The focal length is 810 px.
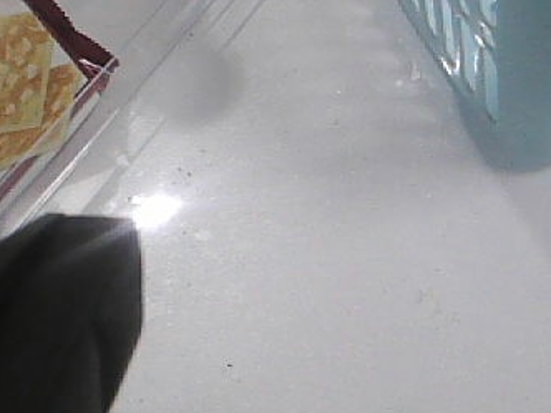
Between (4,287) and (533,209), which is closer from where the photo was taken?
(4,287)

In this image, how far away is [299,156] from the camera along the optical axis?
1.339ft

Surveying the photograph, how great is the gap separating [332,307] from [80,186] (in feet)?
0.467

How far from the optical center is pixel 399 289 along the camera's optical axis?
0.369 metres

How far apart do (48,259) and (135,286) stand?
0.014 metres

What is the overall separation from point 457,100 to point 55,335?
0.345m

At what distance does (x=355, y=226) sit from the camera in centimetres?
38.6

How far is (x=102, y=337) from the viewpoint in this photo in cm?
10.1

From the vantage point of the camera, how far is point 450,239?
375 mm

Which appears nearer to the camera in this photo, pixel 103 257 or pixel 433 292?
pixel 103 257

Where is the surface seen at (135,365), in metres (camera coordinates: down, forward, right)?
(0.067, 0.373, -0.059)

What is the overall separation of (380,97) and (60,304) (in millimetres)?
337

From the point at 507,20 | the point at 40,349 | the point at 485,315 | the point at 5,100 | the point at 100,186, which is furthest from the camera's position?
the point at 100,186

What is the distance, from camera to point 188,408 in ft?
1.186

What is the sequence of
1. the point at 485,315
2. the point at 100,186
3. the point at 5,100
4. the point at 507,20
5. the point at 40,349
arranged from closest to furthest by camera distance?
the point at 40,349
the point at 507,20
the point at 485,315
the point at 5,100
the point at 100,186

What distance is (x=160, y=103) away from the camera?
436 mm

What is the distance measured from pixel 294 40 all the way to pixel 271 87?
33 millimetres

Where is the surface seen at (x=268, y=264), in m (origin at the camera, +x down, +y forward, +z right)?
(0.026, 0.385, -0.003)

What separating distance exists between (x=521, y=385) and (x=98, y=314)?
278 mm

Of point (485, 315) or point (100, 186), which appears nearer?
point (485, 315)

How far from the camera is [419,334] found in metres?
0.358

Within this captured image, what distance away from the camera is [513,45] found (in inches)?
11.63

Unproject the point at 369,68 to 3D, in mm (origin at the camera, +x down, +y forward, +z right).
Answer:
(-73, 426, 49)
